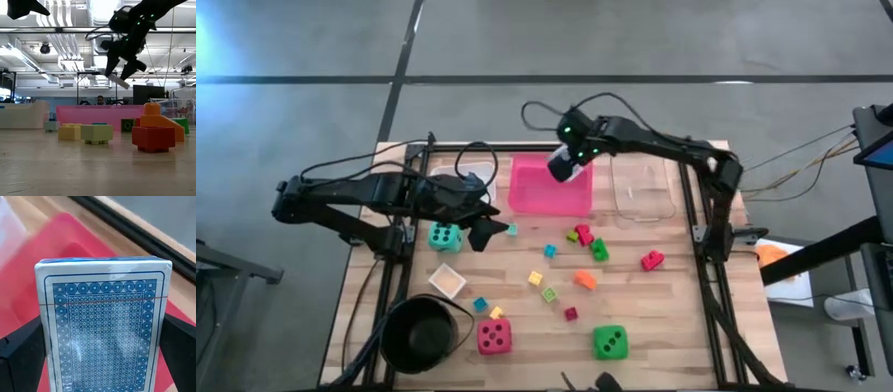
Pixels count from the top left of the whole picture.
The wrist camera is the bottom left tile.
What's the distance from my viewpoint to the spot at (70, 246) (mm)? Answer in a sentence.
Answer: The spot at (70, 246) is at a depth of 304 mm.
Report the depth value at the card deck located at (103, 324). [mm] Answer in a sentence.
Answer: The card deck located at (103, 324) is at a depth of 92 mm.
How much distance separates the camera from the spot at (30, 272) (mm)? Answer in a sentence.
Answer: The spot at (30, 272) sits 287 mm from the camera.
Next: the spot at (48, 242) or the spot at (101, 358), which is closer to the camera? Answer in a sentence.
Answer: Of the spot at (48, 242) and the spot at (101, 358), nearest the camera position is the spot at (101, 358).
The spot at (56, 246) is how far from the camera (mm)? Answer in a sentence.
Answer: The spot at (56, 246) is at a depth of 282 mm.
